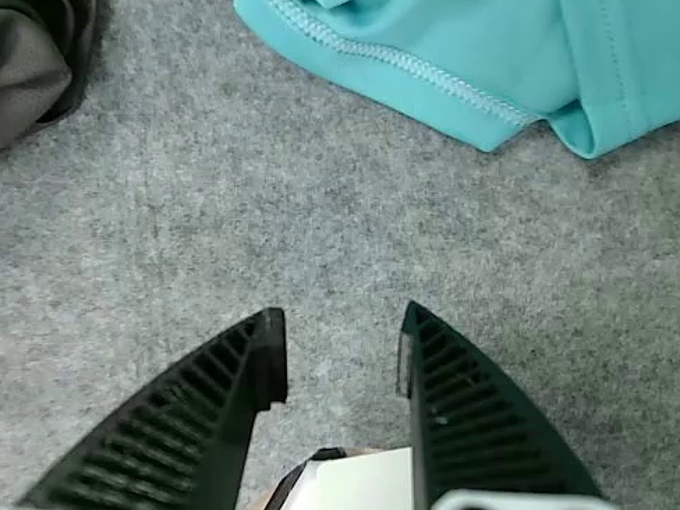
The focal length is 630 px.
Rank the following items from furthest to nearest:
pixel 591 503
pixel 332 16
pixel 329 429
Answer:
pixel 329 429, pixel 332 16, pixel 591 503

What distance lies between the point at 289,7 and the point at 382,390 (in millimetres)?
146

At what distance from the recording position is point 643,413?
250mm

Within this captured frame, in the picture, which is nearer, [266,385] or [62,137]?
[266,385]

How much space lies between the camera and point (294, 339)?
24.7cm

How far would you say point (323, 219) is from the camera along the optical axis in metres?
0.234

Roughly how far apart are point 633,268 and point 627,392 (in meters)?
0.049

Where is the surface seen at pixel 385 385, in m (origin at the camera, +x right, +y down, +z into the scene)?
(0.017, 0.051, 0.251)

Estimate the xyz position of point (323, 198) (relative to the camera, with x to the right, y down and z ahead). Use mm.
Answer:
(-6, -21, 232)

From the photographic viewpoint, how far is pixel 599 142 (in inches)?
8.47

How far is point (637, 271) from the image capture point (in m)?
0.235

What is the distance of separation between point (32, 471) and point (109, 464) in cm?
21.5

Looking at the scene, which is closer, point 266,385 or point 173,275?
point 266,385

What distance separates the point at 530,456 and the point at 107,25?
19.8cm

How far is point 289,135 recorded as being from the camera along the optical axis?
0.226 m

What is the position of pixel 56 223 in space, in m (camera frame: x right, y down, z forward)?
(-0.108, -0.012, 0.238)

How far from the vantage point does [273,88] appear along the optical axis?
8.72 inches

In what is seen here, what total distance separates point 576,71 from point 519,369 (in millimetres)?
111

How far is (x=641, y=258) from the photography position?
0.234 meters

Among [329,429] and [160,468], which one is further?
[329,429]

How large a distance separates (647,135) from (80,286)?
21.5 centimetres

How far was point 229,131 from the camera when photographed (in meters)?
0.226

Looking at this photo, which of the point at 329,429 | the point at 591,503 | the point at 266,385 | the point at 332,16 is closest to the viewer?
the point at 591,503
